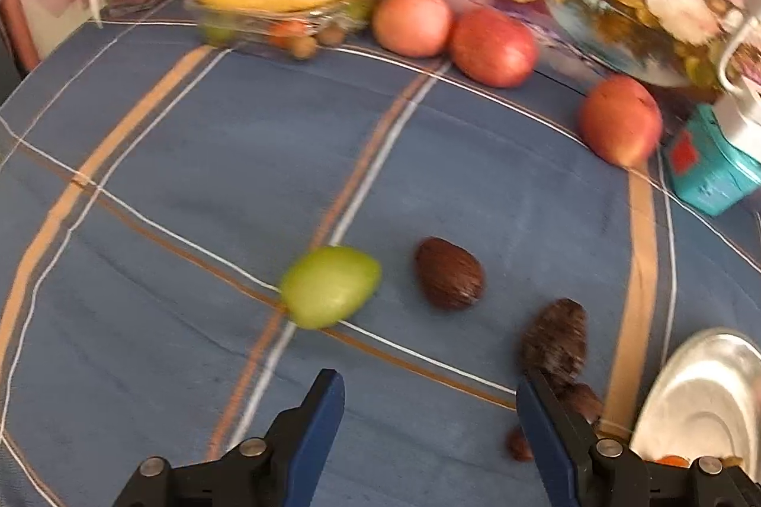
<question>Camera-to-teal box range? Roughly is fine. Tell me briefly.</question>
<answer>10in.</answer>
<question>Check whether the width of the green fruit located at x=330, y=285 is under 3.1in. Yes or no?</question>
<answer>Yes.</answer>
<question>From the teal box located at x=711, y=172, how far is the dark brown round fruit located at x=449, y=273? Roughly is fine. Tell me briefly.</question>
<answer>About 11in.</answer>
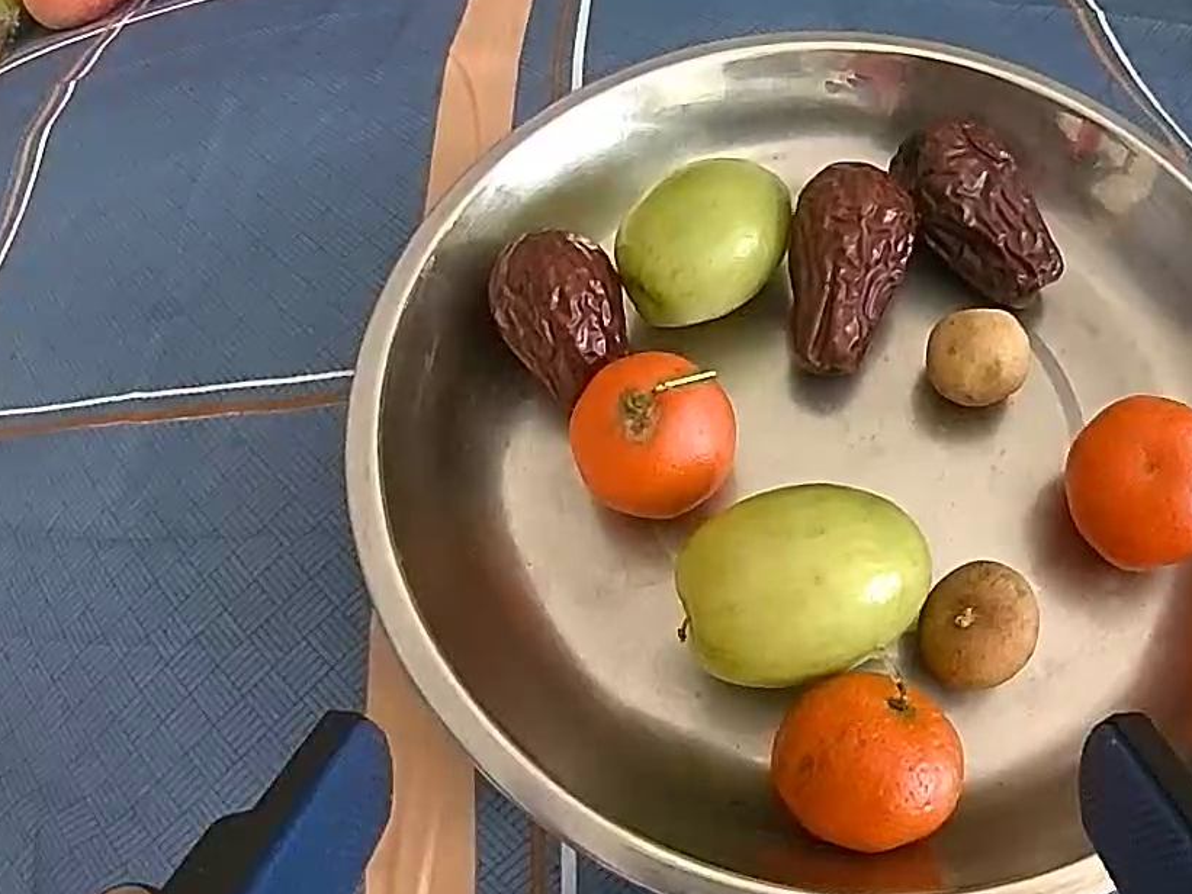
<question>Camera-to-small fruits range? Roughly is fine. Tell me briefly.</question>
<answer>6in.</answer>
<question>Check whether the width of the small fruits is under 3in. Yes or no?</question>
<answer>Yes.</answer>
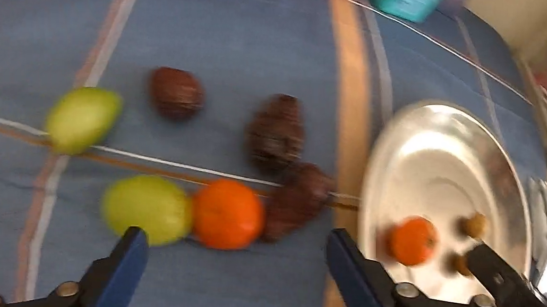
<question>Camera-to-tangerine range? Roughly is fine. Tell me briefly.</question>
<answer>6in.</answer>
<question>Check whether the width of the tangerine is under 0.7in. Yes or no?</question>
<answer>No.</answer>
